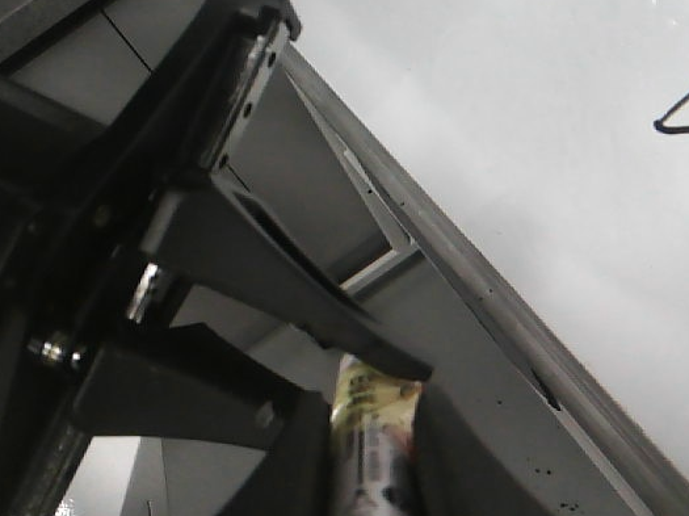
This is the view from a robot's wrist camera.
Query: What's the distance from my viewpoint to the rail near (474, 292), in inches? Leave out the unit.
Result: 12.6
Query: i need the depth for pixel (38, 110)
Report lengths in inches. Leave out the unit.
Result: 6.2
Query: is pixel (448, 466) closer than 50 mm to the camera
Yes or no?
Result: No.
